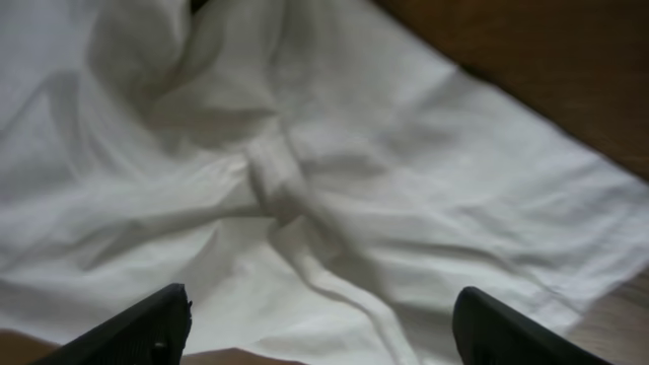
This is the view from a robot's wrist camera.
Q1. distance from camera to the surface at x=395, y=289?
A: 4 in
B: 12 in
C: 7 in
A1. C: 7 in

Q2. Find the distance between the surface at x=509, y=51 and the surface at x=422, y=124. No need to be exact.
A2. 2 in.

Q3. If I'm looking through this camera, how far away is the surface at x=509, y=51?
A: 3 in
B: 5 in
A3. B: 5 in

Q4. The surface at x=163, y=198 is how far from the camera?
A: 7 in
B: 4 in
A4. A: 7 in

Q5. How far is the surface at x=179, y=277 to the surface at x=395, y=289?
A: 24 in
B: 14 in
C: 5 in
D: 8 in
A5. C: 5 in

